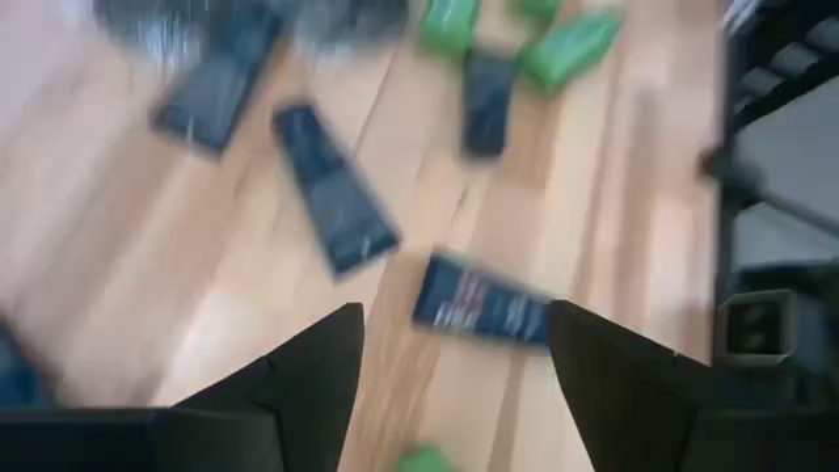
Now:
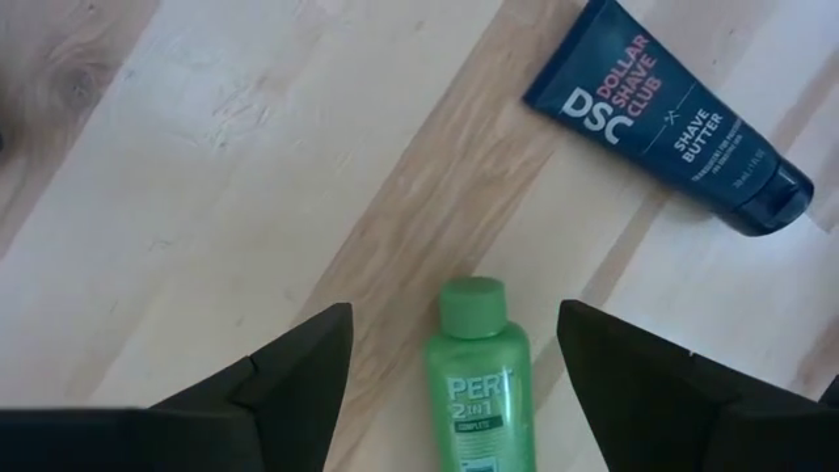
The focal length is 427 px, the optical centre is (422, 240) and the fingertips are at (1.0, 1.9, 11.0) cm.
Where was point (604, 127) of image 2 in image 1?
[466, 319]
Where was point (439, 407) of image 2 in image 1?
out of view
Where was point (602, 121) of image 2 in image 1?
[463, 316]
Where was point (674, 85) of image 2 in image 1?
[494, 286]
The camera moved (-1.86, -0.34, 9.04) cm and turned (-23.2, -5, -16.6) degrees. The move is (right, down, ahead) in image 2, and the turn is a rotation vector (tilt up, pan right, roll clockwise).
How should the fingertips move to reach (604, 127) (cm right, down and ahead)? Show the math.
Match in image 1: (466, 319)
Lens distortion: small
Without the rotation = (466, 319) rotated by (23.2, 5, 16.6) degrees = (505, 161)
Parallax in x = 505 − 604 = -99 px
Pixels from centre = 505 − 422 = 83 px
Depth = (focal length × move right − pixels from centre × move ahead) / parallax = (427 × (-1.86) − 83 × 9.04) / (-99) = (-794.22 − 750.32) / (-99) = -1544.54 / (-99) = 15.6 cm
Right of the camera = (x − centre x) × depth / focal length = (604 − 422) × 15.6 / 427 = 6.6 cm
Down from the camera = (y − centre y) × depth / focal length = (127 − 240) × 15.6 / 427 = -4.1 cm
Offset = (right, down, depth) − fingertips = (6.6, -4.1, 15.6) − (1.0, 1.9, 11.0) = (5.6, -6.0, 4.6) cm
Between the fingers? no
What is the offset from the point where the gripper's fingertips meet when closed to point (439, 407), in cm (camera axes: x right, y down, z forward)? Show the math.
Match in image 1: out of view, so can't triangulate
Depth by eye ≈ 14.6 cm
Right of the camera = (x − centre x) × depth / focal length = (439 − 422) × 14.6 / 427 = 0.6 cm
Down from the camera = (y − centre y) × depth / focal length = (407 − 240) × 14.6 / 427 = 5.7 cm
Offset = (right, down, depth) − fingertips = (0.6, 5.7, 14.6) − (1.0, 1.9, 11.0) = (-0.4, 3.8, 3.6) cm
Between the fingers? no
